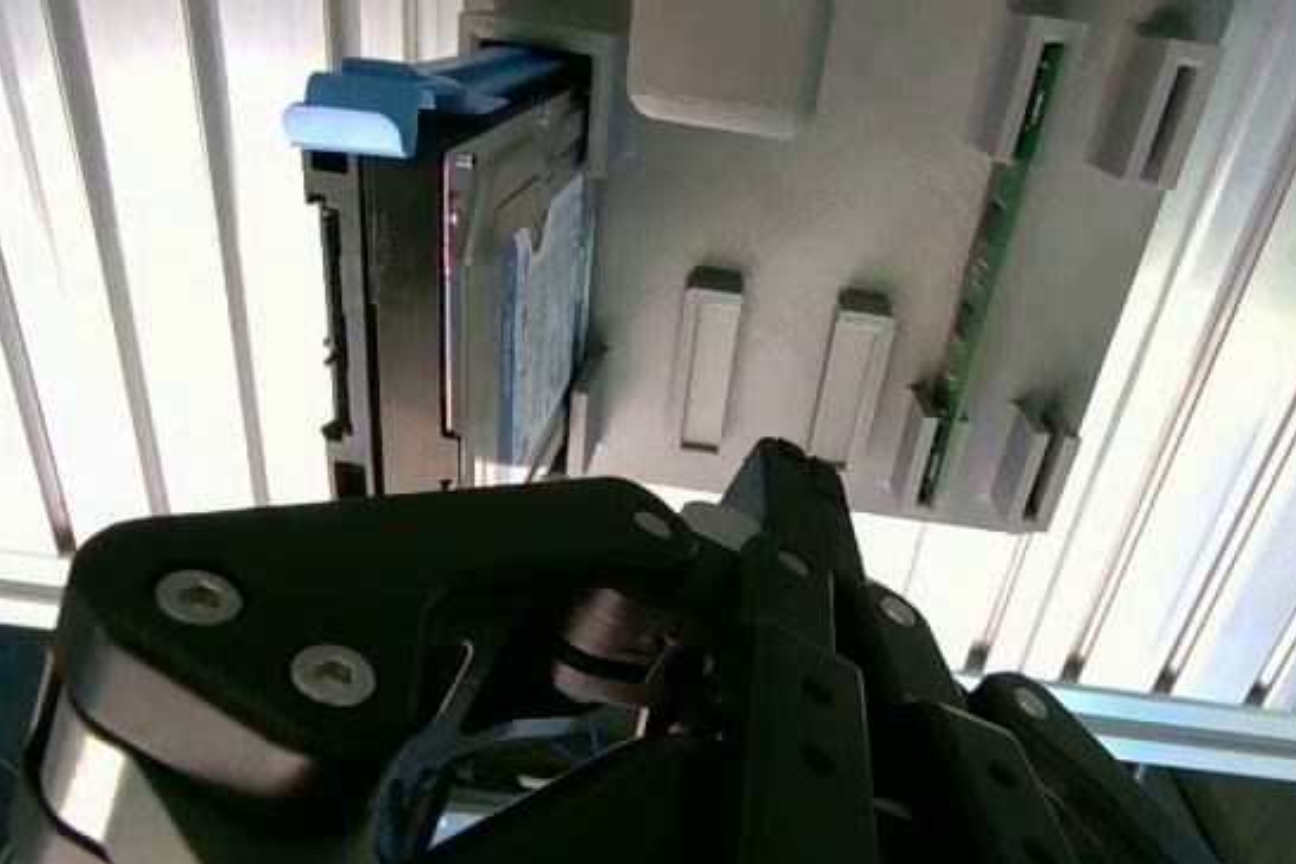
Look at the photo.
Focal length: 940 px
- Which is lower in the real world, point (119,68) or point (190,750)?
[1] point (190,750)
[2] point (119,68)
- [2]
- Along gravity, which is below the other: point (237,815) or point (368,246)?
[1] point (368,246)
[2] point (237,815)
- [1]
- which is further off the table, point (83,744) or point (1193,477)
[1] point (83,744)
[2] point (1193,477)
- [1]
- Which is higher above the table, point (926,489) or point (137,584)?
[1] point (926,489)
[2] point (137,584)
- [2]
